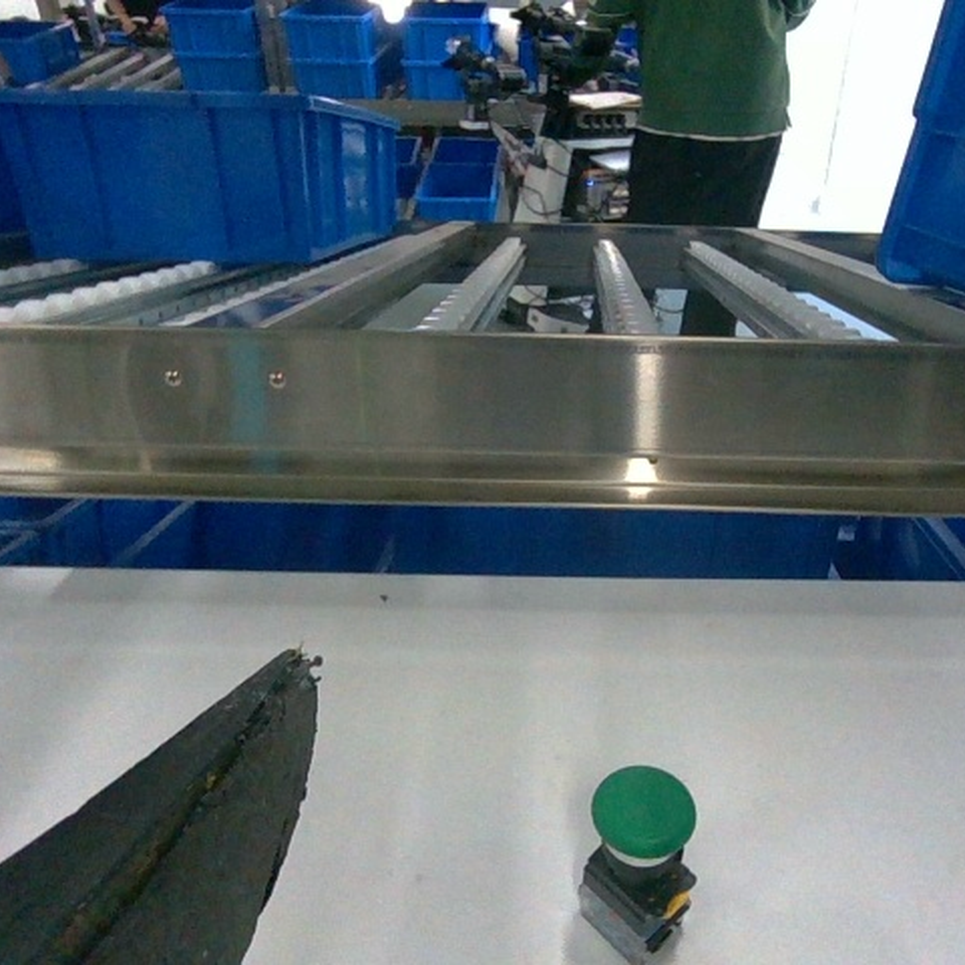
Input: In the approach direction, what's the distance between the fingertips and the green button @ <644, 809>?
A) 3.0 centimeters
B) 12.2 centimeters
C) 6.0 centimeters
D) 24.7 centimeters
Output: B
